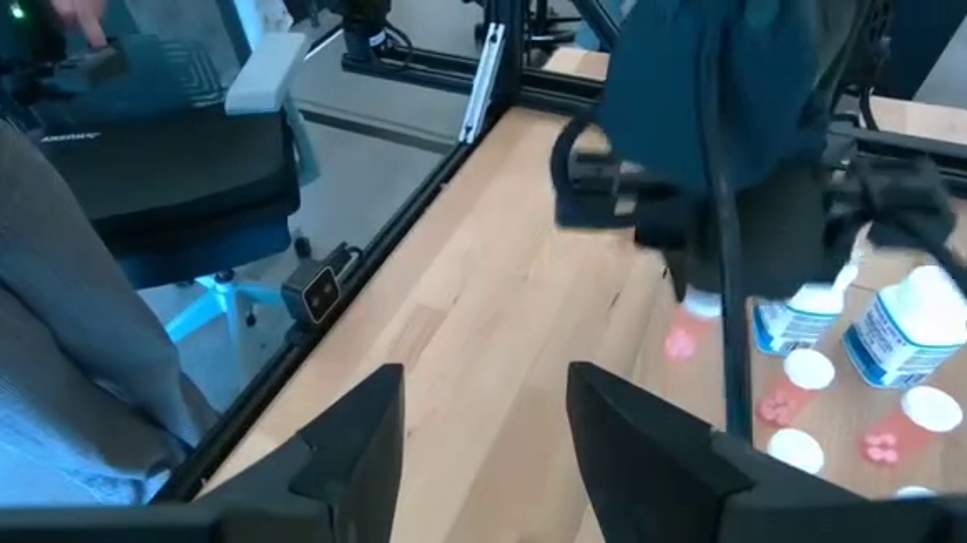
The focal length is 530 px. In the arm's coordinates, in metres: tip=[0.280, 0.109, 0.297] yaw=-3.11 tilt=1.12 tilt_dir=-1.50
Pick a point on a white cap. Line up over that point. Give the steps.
White cap: pixel (796, 449)
Where the gripper would land: below the image
Offset right in the image ≈ 0.173 m
Offset up in the image ≈ 0.081 m
Image right, in the arm's axes = (cos(yaw), sin(yaw)) = (cos(-3.11), sin(-3.11)) = (-1.000, -0.032)
Image up, in the arm's axes = (-sin(yaw), cos(yaw)) = (0.032, -1.000)
Move = offset right · image right + offset up · image up = 0.173 · (-1.000, -0.032) + 0.081 · (0.032, -1.000) = (-0.170, -0.087) m
New position = tip + move = (0.280, 0.109) + (-0.170, -0.087) = (0.110, 0.022) m
Length of the move = √((-0.170)² + (-0.087)²) = 0.191 m
Lined up before the move (within 0.02 m)? 0.191 ≥ 0.02, so no
